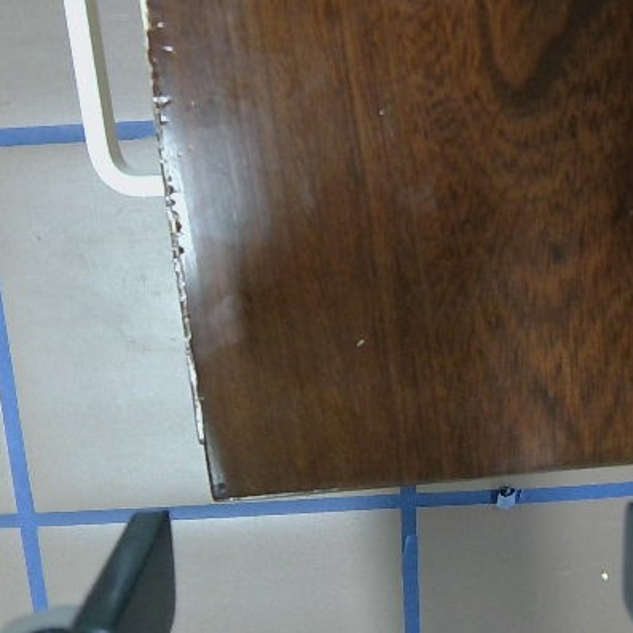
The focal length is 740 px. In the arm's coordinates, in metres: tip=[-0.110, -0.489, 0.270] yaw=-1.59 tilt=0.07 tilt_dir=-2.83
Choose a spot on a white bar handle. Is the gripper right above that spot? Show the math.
White bar handle: pixel (80, 32)
Spot straight below the gripper: (372, 402)
Offset right in the picture ≈ -0.096 m
Offset up in the picture ≈ 0.119 m
Picture right, in the arm's axes = (cos(yaw), sin(yaw)) = (cos(-1.59), sin(-1.59)) = (-0.019, -1.000)
Picture up, in the arm's axes = (-sin(yaw), cos(yaw)) = (1.000, -0.019)
Move = offset right × picture right + offset up × picture up = -0.096 × (-0.019, -1.000) + 0.119 × (1.000, -0.019) = (0.121, 0.094) m
Goal = tip + move = (-0.110, -0.489) + (0.121, 0.094) = (0.011, -0.395) m
Distance to move = √(0.121² + 0.094²) = 0.153 m
Lined up (within 0.02 m)? 0.153 ≥ 0.02, so no
